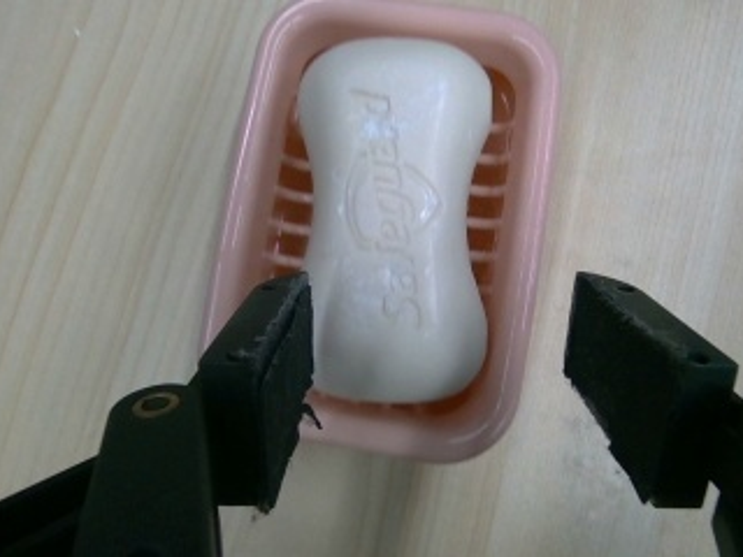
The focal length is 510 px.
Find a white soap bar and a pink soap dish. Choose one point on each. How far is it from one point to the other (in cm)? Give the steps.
White soap bar: at (395, 98), depth ~ 12.0 cm
Pink soap dish: at (439, 432), depth ~ 12.8 cm
Offset in the image plane ~ 8.3 cm
Depth offset = 12.8 - 12.0 = 0.8 cm
Straight-line distance = sqrt(offset in the image plane**2 + depth offset**2) = sqrt(8.3**2 + 0.8**2) = 8.3 cm
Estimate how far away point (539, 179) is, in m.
0.13
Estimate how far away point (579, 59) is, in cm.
16.8
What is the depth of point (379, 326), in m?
0.12
